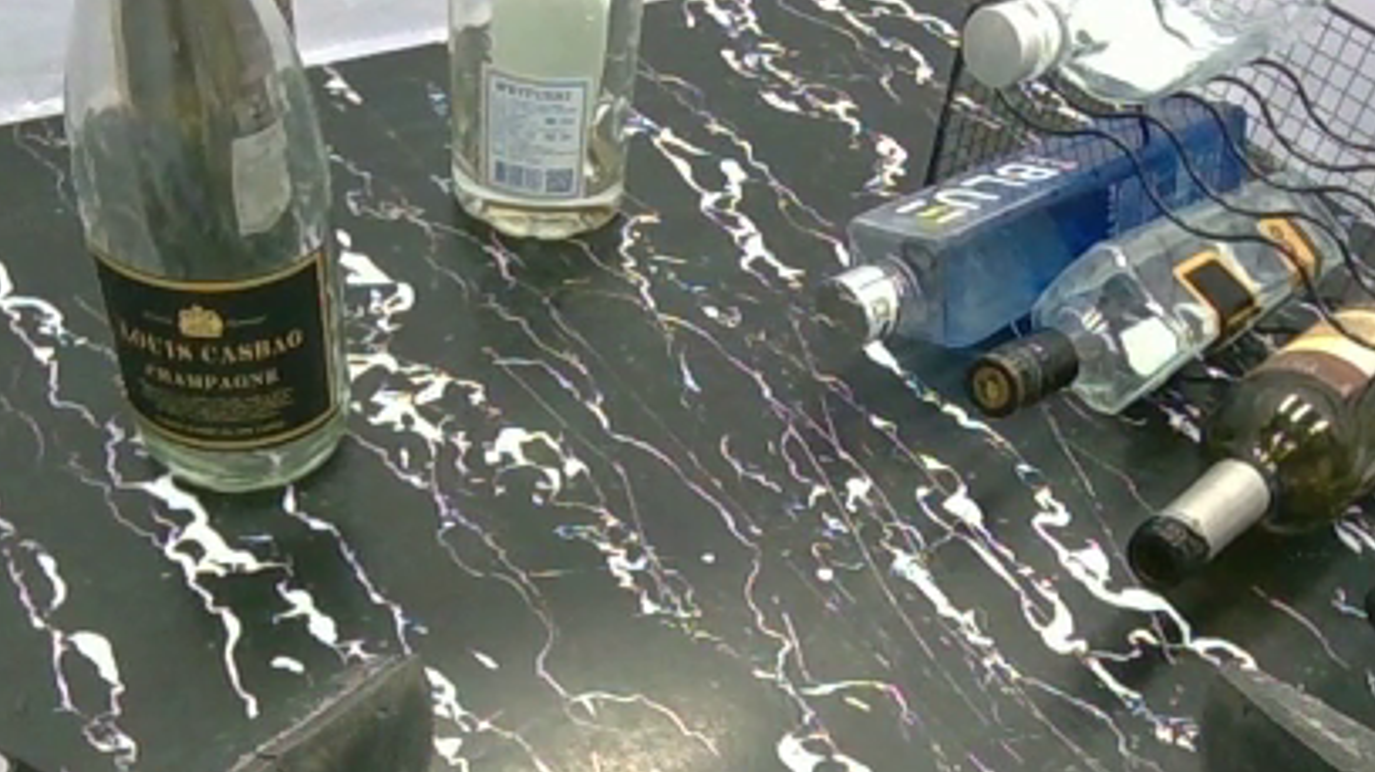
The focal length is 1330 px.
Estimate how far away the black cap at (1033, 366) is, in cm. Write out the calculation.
Real span ≈ 5.0 cm
Endpoints: (972, 397), (1072, 347)
Apparent span = sqrt((1072 - 972)^2 + (397 - 347)^2) = 112 px
Depth = focal length * real span / apparent span = 1330 * 5.0 / 112 = 59.4 cm
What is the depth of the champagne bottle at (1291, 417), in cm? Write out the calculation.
Real span ≈ 7.1 cm
Endpoints: (1251, 372), (1358, 494)
Apparent span = sqrt((1358 - 1251)^2 + (494 - 372)^2) = 162 px
Depth = focal length * real span / apparent span = 1330 * 7.1 / 162 = 58.3 cm
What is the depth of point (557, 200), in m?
0.652
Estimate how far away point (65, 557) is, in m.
0.486
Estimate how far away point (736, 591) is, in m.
0.538
